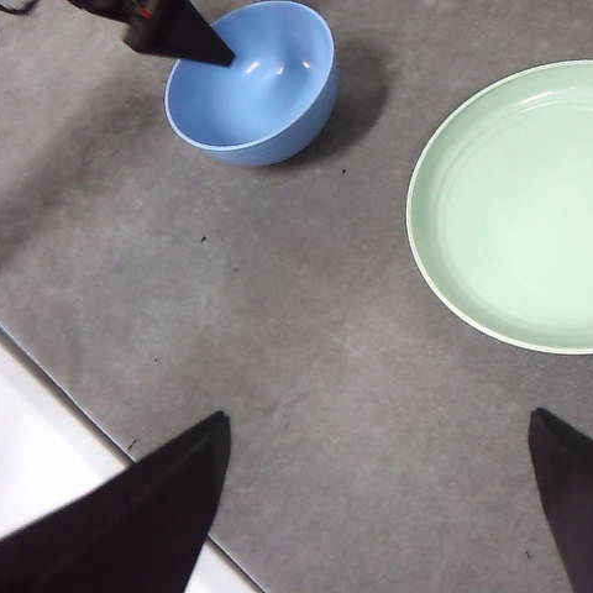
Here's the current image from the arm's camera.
The end effector reaches the bowl at pixel (252, 111) with its fingertips after moving 4.1 inches left, 1.8 inches up and 15.0 inches forward.
The displacement from the fingertips to the plate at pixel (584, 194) in the end-effector frame is 5.2 inches right, 0.1 inches up and 9.9 inches forward.
